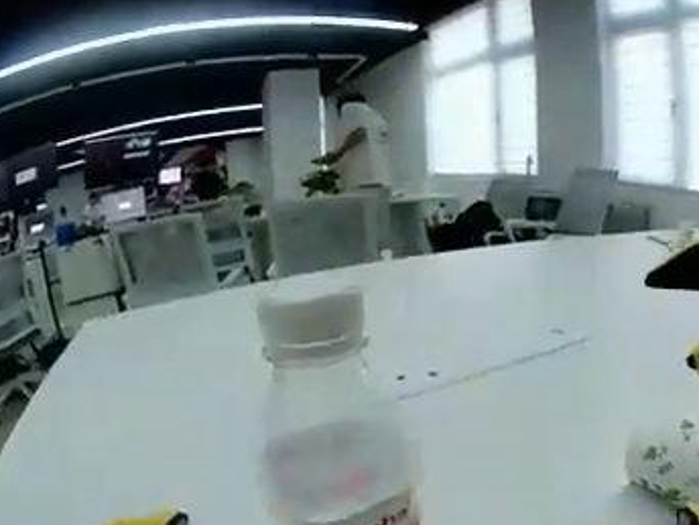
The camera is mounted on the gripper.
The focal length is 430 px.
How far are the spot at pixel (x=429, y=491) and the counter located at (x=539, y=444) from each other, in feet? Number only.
0.3

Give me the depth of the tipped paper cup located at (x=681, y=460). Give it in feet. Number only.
0.6

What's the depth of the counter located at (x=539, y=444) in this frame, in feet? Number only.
1.0

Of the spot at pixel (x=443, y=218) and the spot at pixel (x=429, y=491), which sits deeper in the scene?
spot at pixel (x=443, y=218)

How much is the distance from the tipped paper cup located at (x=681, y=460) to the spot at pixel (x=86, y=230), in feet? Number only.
17.5

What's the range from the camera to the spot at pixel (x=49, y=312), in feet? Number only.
9.1

